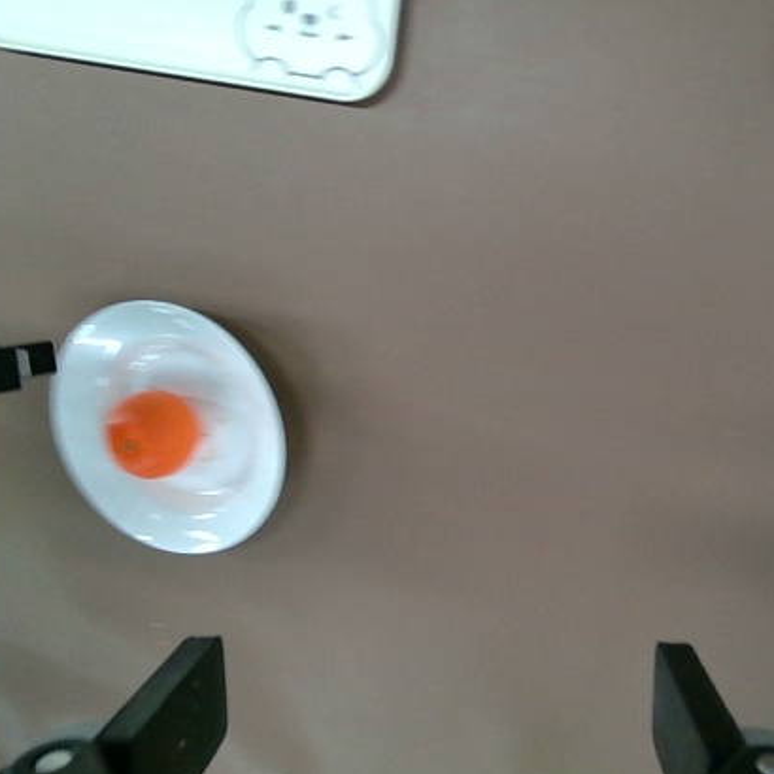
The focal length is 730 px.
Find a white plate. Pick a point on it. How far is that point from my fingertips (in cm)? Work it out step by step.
Where the fingertips would meet: at (445, 659), depth: about 16.4 cm
White plate: at (142, 344), depth: about 61.7 cm
Forward = object depth - fingertip depth = 61.7 - 16.4 = 45.3 cm
Right of the fingertips: about -28.7 cm
Down from the fingertips: about -10.2 cm
Straight-line distance = sqrt(forward^2 + right^2 + down^2) = sqrt(45.3^2 + (-28.7)^2 + (-10.2)^2) = 54.6 cm
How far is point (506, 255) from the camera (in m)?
0.541
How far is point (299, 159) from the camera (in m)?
0.562
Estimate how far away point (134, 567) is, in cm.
70.2
